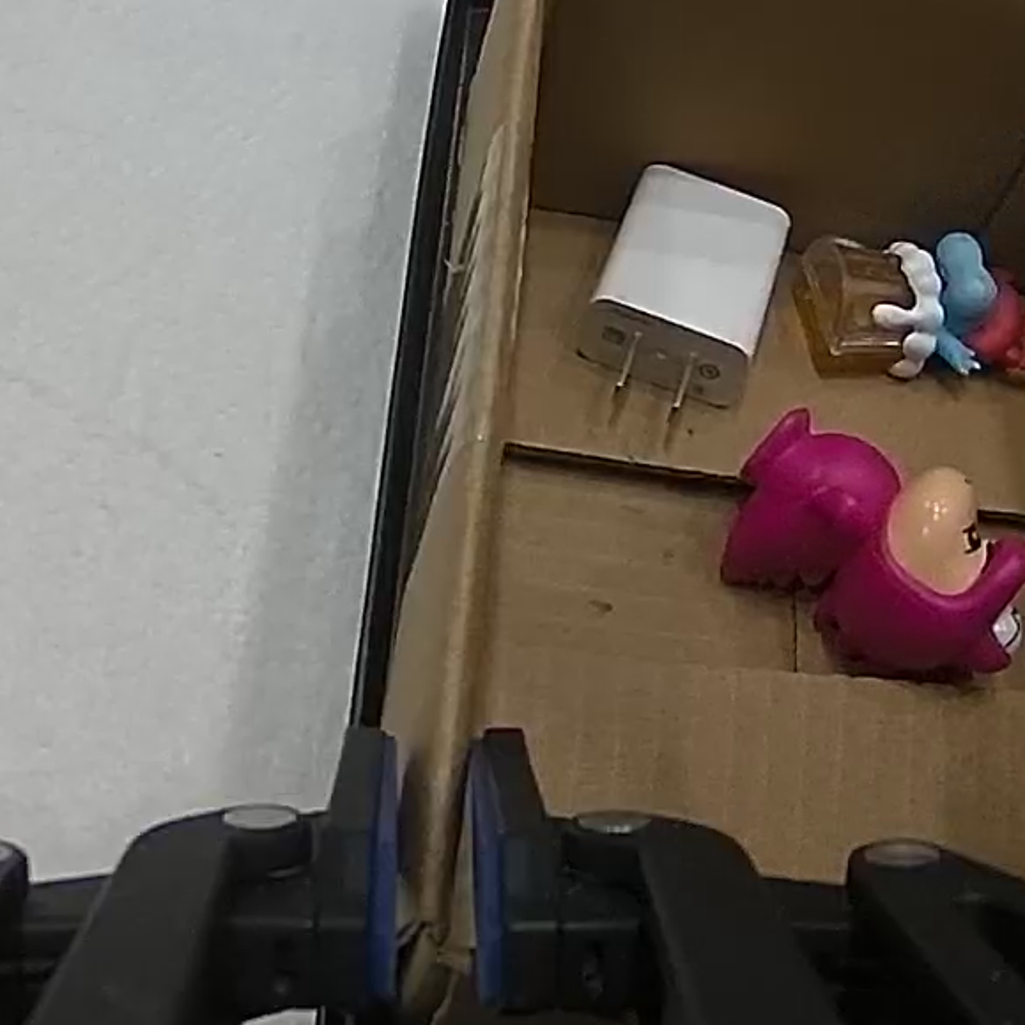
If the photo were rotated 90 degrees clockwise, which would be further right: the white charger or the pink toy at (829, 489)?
the white charger
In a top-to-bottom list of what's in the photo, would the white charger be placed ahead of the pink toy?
yes
